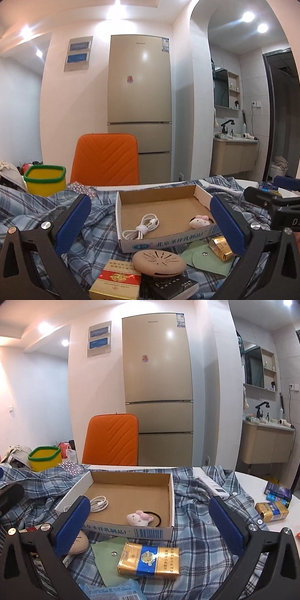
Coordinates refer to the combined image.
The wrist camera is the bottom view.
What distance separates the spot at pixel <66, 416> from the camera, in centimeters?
It's about 293.3 centimeters away.

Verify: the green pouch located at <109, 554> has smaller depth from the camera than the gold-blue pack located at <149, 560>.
No

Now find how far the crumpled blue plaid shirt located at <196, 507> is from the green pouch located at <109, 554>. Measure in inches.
roughly 8.3 inches

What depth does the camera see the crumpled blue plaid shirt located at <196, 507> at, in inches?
11.4 inches or so.

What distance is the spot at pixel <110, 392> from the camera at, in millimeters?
1525 millimeters from the camera.

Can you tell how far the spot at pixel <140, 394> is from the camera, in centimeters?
Roughly 102.0 centimeters.

